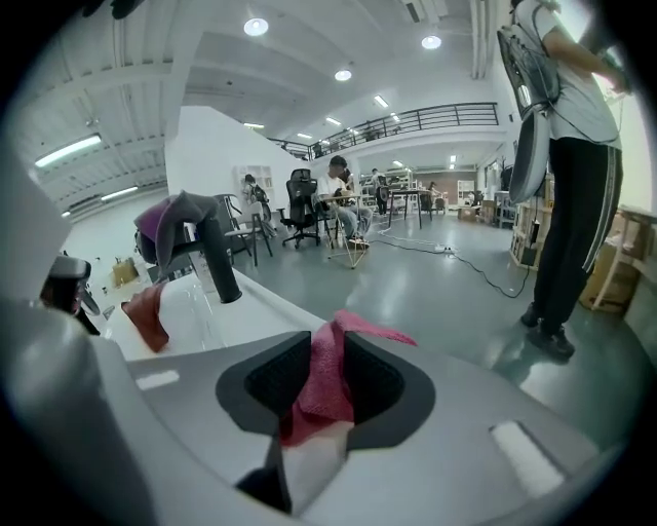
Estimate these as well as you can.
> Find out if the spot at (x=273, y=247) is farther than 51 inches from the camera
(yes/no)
Yes
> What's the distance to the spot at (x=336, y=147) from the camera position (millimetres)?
The depth of the spot at (x=336, y=147) is 5733 millimetres.
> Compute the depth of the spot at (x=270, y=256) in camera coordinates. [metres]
The depth of the spot at (x=270, y=256) is 2.176 metres.
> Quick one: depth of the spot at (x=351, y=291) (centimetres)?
Along the camera's viewing axis, the spot at (x=351, y=291) is 114.8 centimetres out.
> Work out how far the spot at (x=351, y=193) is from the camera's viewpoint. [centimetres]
The distance between the lens and the spot at (x=351, y=193) is 143.3 centimetres.
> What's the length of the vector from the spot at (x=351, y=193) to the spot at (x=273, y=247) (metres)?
In the real scene, the spot at (x=351, y=193) and the spot at (x=273, y=247) are separated by 1.778 metres, point to point.
